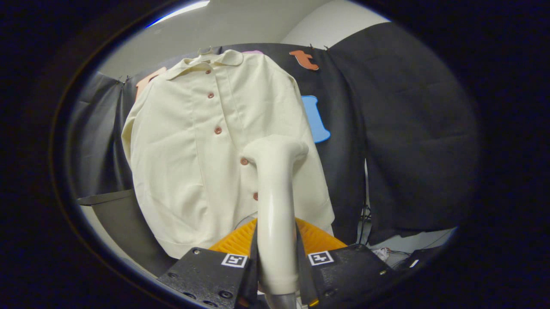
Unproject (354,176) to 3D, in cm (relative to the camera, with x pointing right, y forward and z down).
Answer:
(46.9, 77.6, 11.7)

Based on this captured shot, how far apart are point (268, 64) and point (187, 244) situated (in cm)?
54.0

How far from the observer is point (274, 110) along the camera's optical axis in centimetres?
27.5

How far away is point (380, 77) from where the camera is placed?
23.11 inches

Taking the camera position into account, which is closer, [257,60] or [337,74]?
[257,60]

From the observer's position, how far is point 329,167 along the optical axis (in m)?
0.722

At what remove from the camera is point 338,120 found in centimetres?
74.8

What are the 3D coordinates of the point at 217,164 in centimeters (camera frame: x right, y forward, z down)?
(-10.3, 22.3, 0.9)

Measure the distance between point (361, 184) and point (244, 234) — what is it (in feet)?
3.052

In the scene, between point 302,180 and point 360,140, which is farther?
point 360,140

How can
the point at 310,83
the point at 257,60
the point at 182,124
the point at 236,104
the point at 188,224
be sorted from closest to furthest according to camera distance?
1. the point at 188,224
2. the point at 182,124
3. the point at 236,104
4. the point at 257,60
5. the point at 310,83

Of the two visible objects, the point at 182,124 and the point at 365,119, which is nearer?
the point at 182,124

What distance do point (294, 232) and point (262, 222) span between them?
2.9 cm

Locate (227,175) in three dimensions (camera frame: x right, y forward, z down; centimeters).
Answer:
(-8.4, 22.4, 2.9)

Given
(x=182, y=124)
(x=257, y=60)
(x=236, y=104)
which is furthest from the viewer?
(x=257, y=60)

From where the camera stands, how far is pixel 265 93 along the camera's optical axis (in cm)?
28.0

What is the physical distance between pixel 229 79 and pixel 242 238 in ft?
1.160

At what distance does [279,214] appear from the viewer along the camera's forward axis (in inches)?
4.52

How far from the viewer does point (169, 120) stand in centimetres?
21.2

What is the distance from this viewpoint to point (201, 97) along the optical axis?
240 millimetres

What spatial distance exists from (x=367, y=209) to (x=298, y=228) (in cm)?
113.9

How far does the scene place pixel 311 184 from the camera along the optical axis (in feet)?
0.803

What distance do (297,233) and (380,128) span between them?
0.913m
